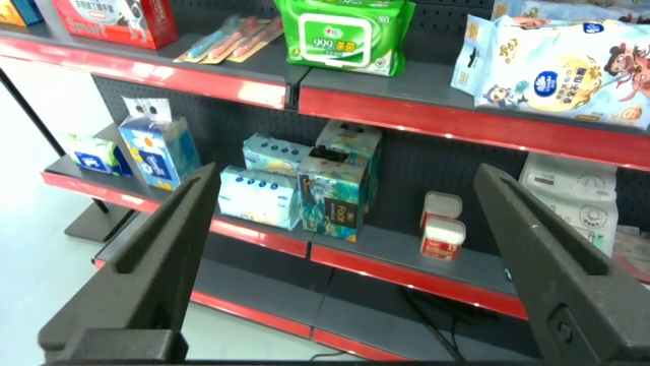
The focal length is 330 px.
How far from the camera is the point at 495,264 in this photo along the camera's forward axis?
2.412 feet

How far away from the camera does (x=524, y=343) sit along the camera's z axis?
953 millimetres

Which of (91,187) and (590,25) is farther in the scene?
(91,187)

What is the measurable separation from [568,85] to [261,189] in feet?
1.915

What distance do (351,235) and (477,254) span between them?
28.9 centimetres

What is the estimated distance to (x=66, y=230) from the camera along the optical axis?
1.284 metres

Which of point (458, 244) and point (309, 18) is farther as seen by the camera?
point (458, 244)

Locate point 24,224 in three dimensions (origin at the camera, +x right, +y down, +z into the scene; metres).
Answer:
(-1.216, 0.140, 1.331)

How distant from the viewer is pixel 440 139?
804 millimetres

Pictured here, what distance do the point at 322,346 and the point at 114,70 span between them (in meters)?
0.896

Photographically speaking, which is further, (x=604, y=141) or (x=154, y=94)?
(x=154, y=94)

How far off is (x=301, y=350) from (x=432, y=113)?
0.840m

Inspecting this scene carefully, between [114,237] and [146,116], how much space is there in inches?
23.63

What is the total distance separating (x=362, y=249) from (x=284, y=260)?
436 mm

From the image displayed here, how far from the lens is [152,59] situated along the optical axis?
571 millimetres

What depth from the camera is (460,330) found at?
0.972 meters

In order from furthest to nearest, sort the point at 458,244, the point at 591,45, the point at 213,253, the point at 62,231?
the point at 62,231, the point at 213,253, the point at 458,244, the point at 591,45

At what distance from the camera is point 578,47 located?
0.388 meters

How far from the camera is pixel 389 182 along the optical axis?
896 millimetres

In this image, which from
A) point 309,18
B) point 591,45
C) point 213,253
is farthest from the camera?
point 213,253

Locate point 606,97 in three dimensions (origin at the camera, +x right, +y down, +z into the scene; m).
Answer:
(0.340, -0.112, 0.403)

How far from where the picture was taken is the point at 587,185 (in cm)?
71.6

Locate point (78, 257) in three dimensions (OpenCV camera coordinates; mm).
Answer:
(-917, 253, 1222)
